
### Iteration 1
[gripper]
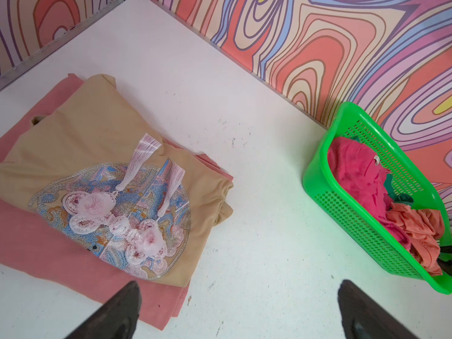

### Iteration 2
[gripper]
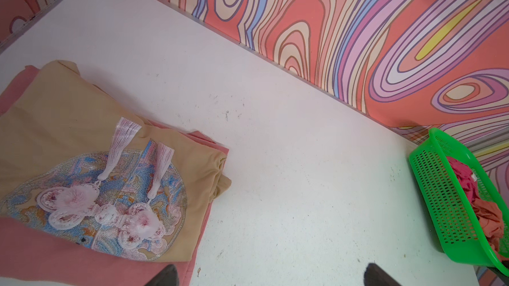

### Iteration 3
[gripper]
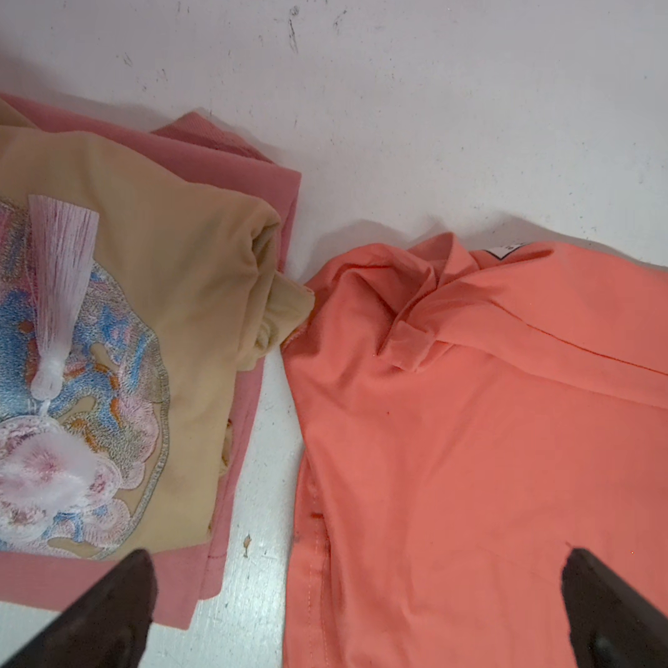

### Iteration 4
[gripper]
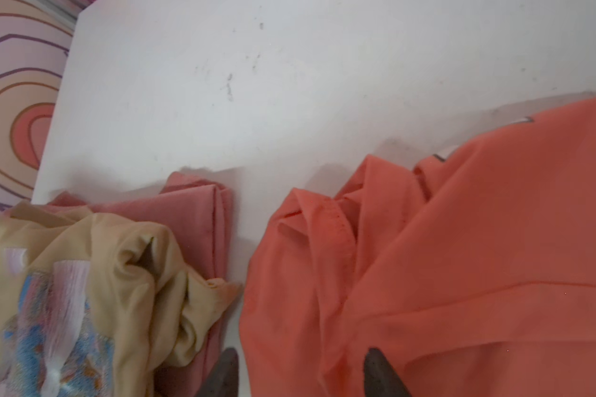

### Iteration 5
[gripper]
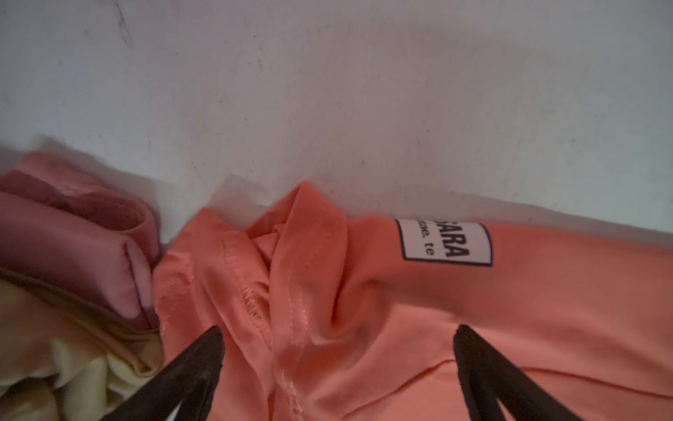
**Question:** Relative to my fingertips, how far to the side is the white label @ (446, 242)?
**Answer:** right 4.5 centimetres

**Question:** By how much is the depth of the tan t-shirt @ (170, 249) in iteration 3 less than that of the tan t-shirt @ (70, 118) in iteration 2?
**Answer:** 4.8 centimetres

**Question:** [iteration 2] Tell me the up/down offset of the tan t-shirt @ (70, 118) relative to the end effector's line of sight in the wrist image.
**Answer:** up 3.8 centimetres

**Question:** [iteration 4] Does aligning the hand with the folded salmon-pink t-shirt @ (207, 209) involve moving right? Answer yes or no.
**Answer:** no

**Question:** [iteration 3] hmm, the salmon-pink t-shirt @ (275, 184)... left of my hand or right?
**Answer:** left

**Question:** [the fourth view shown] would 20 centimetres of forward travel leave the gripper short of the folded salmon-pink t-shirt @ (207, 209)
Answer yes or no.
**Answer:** no

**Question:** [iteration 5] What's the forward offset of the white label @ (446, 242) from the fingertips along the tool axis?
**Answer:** 1.7 centimetres

